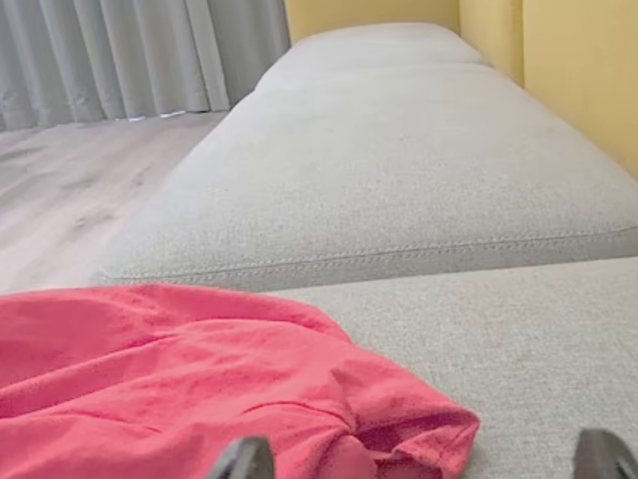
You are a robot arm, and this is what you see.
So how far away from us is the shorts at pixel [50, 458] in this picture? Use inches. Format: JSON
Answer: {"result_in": 9.0}
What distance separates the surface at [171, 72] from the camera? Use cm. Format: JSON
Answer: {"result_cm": 375.9}
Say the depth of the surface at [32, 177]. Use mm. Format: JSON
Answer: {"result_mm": 2826}
